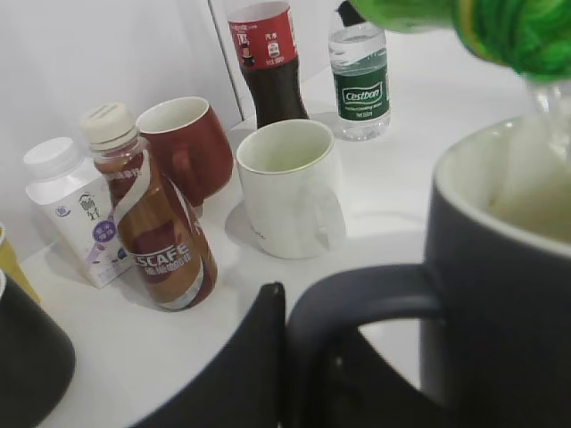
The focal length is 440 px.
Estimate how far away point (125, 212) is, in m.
0.294
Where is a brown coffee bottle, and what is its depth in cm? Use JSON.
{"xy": [156, 219], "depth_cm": 29.9}
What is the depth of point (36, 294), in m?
0.387
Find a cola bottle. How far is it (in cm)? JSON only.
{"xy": [271, 61], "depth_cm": 42.6}
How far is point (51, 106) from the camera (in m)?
0.426
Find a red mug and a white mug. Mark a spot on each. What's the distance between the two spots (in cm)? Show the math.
Red mug: at (186, 147), depth ~ 43.0 cm
White mug: at (290, 183), depth ~ 32.0 cm
Difference across the image ~ 10.7 cm
Depth difference = 43.0 - 32.0 = 11.0 cm
Total distance = sqrt(difference across the image**2 + depth difference**2) = sqrt(10.7**2 + 11.0**2) = 15.3 cm
